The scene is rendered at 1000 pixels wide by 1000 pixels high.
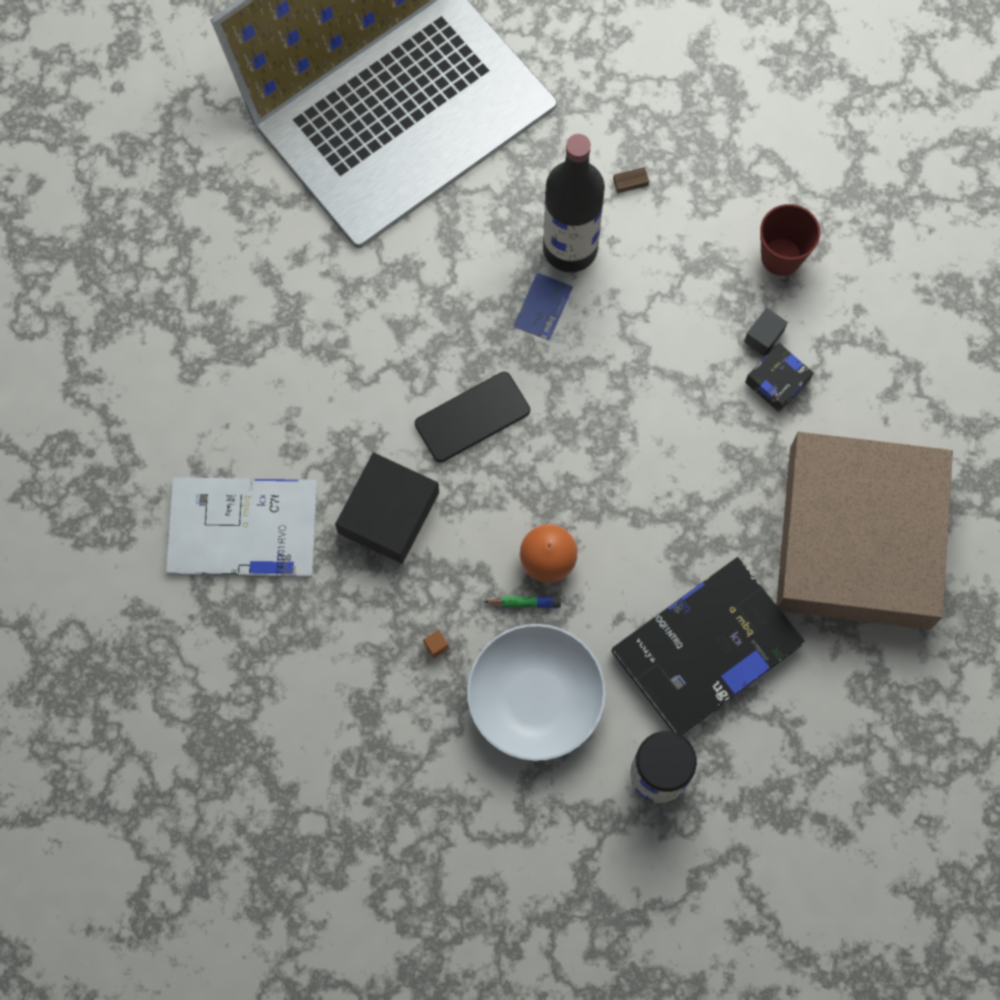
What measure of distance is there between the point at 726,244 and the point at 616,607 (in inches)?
21.04

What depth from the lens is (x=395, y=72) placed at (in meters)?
2.625

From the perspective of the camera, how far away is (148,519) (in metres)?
2.455

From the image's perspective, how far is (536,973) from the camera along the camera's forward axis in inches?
90.16

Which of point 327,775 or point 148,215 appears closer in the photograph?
point 327,775

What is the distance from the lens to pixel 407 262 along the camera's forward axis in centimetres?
255.8

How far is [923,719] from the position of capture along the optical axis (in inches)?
93.58

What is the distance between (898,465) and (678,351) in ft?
1.098

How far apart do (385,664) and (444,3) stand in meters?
0.954

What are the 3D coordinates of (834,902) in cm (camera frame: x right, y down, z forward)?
(41.4, 49.8, 231.3)

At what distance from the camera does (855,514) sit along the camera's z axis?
7.810ft

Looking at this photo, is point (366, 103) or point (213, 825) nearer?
point (213, 825)

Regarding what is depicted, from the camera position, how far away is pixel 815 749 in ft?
7.764

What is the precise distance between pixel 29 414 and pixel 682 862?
1039 millimetres

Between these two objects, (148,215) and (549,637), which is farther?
(148,215)

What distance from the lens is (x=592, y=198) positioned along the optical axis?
2.364 m

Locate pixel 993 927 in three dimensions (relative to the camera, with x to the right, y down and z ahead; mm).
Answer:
(608, 526, 2304)
